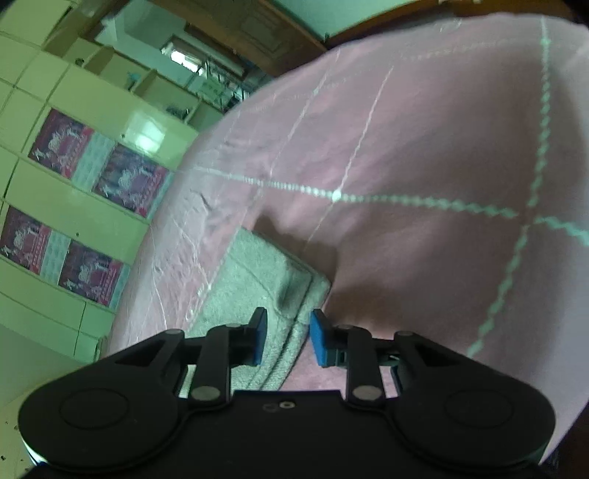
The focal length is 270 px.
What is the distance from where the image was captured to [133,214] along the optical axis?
1707 millimetres

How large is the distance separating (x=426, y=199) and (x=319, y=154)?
0.419 feet

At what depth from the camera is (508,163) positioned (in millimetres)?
108

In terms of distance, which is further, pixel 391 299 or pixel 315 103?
pixel 315 103

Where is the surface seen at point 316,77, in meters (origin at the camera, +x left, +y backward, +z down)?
(-0.038, -0.329, -0.244)

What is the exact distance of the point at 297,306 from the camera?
0.186 metres

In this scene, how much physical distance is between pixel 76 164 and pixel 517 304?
212.8cm

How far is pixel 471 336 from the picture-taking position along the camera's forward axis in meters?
0.101

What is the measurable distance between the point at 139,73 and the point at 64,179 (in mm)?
1043

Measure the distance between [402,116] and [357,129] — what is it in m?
0.046

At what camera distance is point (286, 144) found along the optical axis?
1.003 ft

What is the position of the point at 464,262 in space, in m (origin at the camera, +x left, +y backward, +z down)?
(-0.087, -0.117, 0.005)

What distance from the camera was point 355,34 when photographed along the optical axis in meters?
1.556

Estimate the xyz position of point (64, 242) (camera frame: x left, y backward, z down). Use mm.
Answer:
(1598, -1472, -66)

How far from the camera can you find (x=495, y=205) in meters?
0.111

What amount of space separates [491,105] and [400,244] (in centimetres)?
11.4

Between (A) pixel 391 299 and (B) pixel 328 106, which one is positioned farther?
(B) pixel 328 106

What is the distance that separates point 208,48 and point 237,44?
3058 millimetres

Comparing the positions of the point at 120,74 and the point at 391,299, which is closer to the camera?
the point at 391,299

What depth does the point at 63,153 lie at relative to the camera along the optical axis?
1323 millimetres

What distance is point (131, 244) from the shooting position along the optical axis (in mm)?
1749

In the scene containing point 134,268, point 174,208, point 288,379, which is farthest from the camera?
point 134,268

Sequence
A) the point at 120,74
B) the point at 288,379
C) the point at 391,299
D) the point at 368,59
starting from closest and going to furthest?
the point at 391,299 < the point at 288,379 < the point at 368,59 < the point at 120,74
